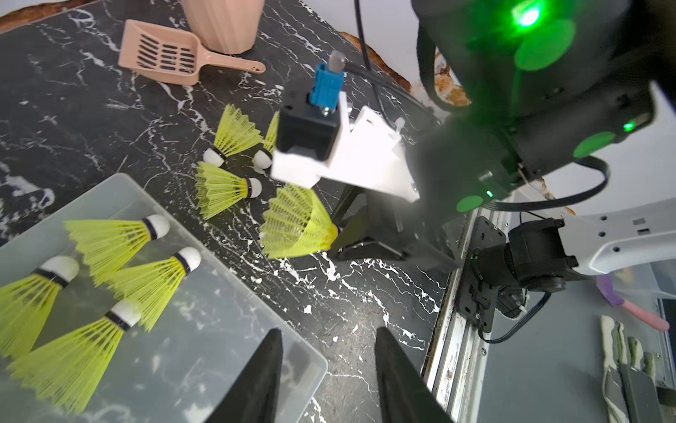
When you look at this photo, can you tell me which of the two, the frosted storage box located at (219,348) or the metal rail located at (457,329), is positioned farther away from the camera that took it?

The metal rail.

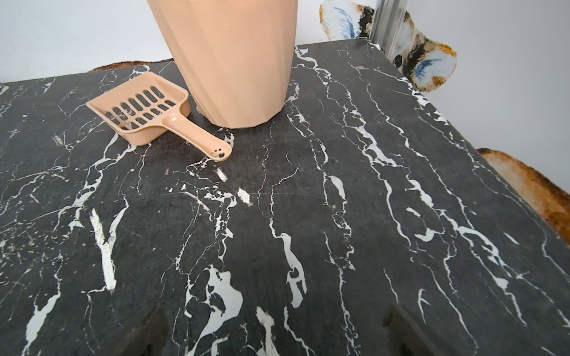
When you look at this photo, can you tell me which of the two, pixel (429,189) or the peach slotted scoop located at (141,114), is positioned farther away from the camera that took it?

The peach slotted scoop located at (141,114).

